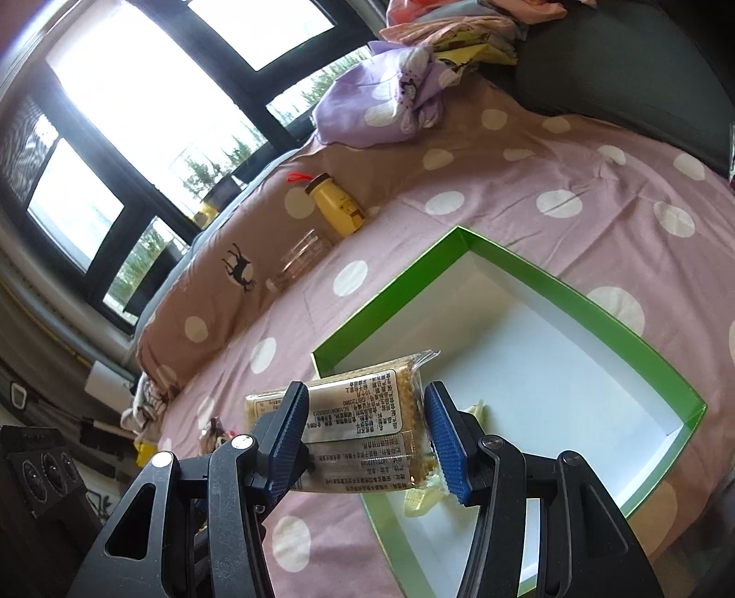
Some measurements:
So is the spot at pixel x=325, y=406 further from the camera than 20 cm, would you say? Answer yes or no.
No
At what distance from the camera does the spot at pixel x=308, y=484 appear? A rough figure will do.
Around 11 cm
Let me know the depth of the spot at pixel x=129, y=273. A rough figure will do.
Around 105 cm
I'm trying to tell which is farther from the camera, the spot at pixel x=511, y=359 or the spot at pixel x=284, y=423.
The spot at pixel x=511, y=359
